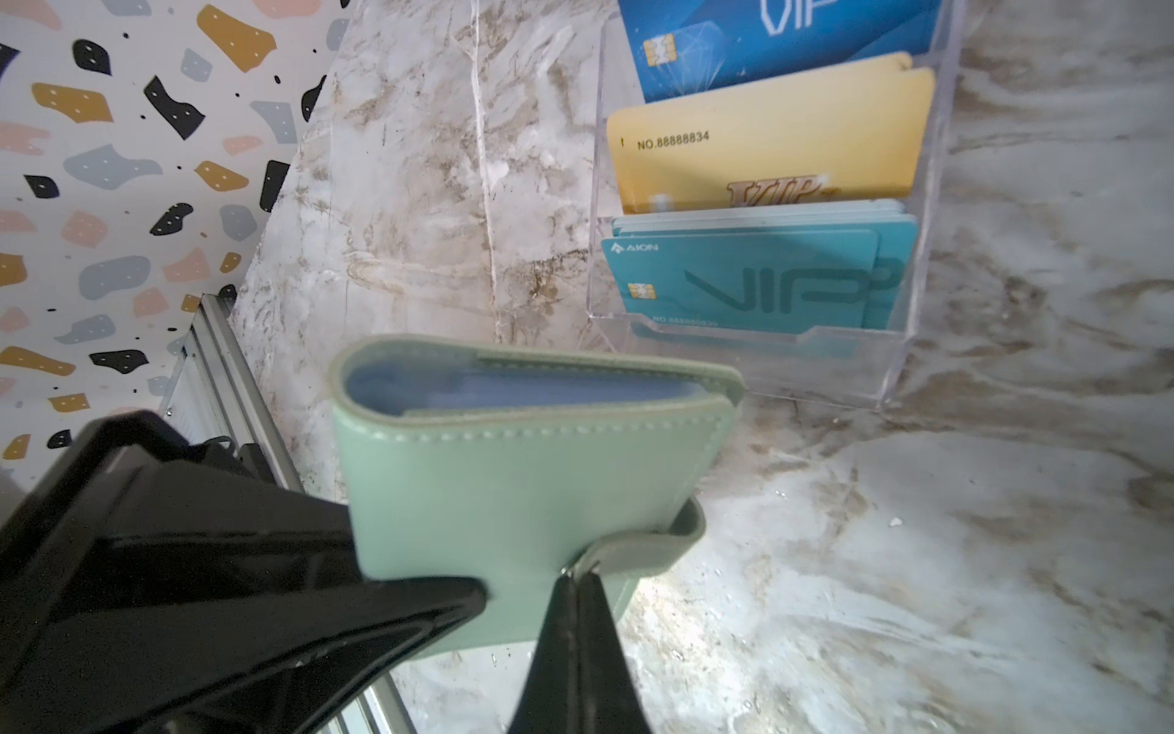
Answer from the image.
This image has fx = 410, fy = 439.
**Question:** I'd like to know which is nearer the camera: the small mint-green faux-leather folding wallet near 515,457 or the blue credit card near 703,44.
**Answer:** small mint-green faux-leather folding wallet

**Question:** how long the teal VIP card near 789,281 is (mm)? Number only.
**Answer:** 85

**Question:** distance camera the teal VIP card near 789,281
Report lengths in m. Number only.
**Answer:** 0.133

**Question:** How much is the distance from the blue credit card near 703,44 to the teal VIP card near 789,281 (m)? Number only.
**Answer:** 0.080

